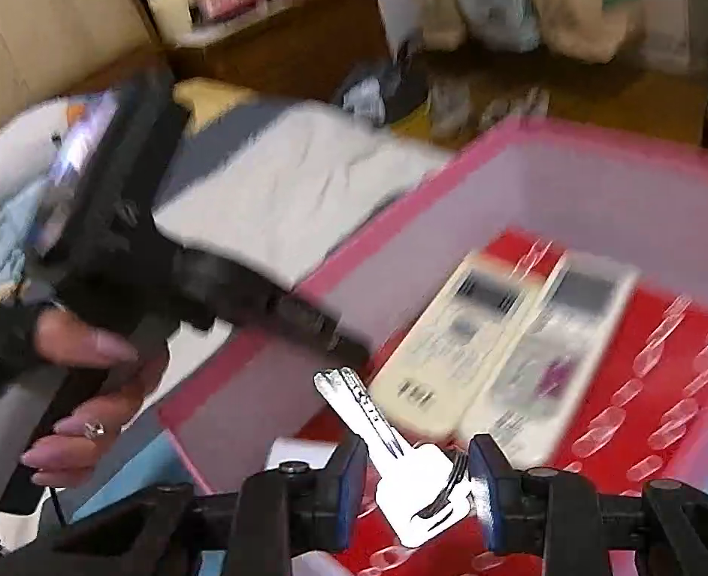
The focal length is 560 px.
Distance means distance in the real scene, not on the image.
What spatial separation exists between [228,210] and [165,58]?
0.660 meters

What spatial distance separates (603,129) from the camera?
4.337ft

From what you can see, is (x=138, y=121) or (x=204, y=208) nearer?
(x=138, y=121)

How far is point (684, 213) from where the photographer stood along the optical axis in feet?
0.952

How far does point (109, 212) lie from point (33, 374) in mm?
66

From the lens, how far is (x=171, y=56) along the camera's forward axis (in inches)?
42.84

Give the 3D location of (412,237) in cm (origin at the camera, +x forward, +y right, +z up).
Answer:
(37.3, 3.9, 3.4)

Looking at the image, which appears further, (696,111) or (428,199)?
(696,111)

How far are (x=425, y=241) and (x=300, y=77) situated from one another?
2.865ft

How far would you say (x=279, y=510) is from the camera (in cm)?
8.3

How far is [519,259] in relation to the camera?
0.363 m

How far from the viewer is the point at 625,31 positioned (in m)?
1.250

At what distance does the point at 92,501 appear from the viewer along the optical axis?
37.8 centimetres

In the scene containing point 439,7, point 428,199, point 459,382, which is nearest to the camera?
point 459,382

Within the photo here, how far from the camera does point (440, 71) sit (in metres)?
1.724

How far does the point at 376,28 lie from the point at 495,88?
0.555m

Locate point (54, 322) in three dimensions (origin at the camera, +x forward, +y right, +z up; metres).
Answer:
(0.182, -0.109, -0.011)

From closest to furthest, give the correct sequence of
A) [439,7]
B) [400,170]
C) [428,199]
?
[428,199], [400,170], [439,7]

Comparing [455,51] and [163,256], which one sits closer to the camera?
[163,256]

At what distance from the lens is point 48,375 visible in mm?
186

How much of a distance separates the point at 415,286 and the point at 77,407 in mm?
242

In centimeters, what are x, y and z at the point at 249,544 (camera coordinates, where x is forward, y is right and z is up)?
(7.2, -1.5, -3.5)

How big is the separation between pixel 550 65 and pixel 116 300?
1771mm
